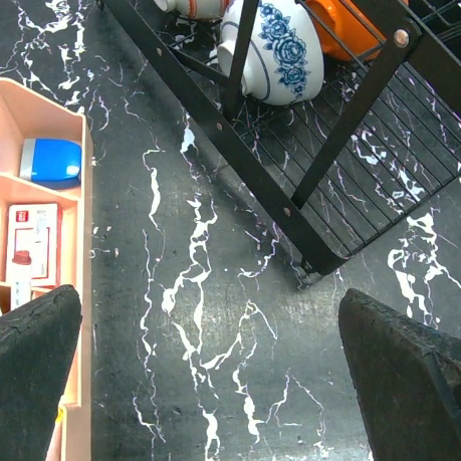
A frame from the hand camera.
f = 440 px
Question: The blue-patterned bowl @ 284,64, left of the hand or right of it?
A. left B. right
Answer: B

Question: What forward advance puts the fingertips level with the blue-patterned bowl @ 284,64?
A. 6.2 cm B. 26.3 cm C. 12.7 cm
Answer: B

